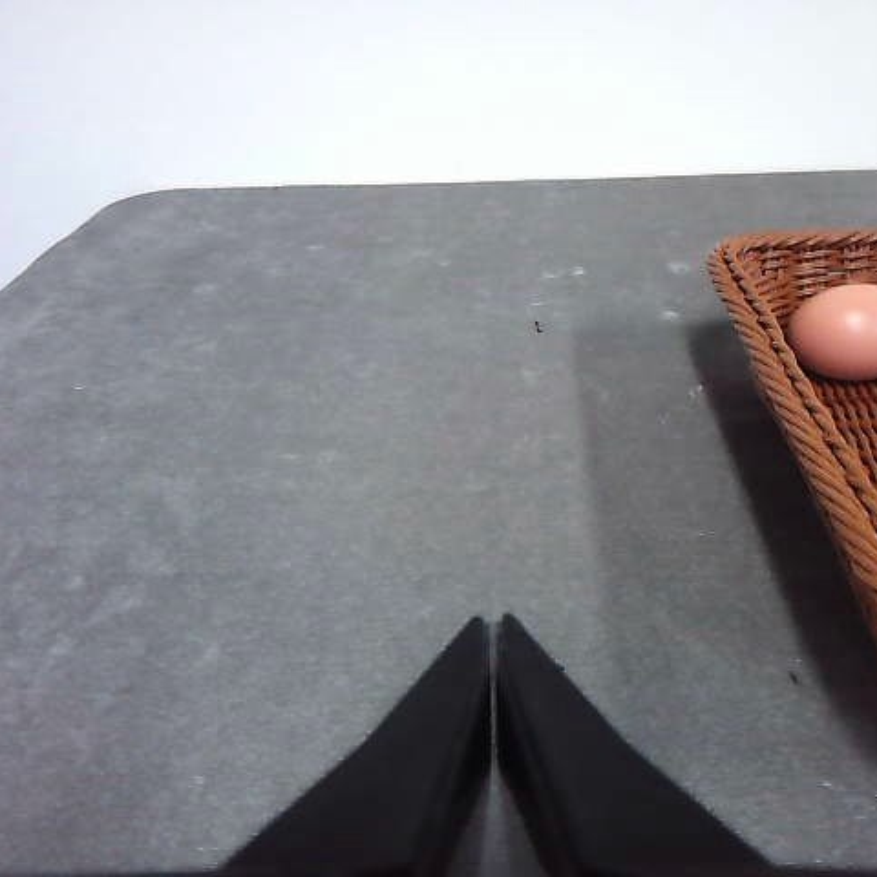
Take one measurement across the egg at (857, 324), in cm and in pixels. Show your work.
Physical size ≈ 4.3 cm
Edge pixels: (857, 284), (857, 379)
Size in the image = 379 − 284 = 95 px
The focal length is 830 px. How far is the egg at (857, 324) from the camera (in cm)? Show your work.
Distance from the camera = focal length × physical size / size in the image = 830 × 4.3 / 95 = 37.6 cm
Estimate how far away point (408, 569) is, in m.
0.305
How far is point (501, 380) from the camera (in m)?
0.419
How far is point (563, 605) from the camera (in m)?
0.288
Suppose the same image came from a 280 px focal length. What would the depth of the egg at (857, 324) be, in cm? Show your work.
Distance from the camera = focal length × physical size / size in the image = 280 × 4.3 / 95 = 12.7 cm
